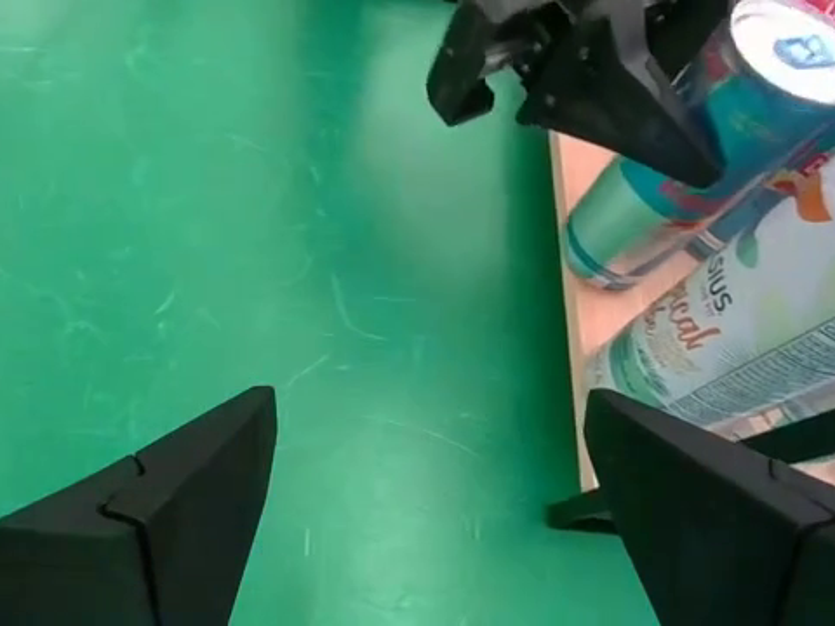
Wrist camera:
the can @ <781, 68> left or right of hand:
right
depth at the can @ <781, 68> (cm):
20
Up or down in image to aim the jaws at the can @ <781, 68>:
up
